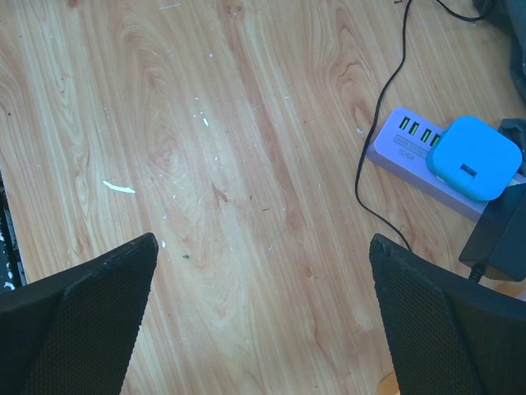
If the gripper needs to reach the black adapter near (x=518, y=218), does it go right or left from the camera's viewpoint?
Right
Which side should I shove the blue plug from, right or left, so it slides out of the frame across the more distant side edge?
Right
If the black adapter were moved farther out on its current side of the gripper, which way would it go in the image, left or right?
Right
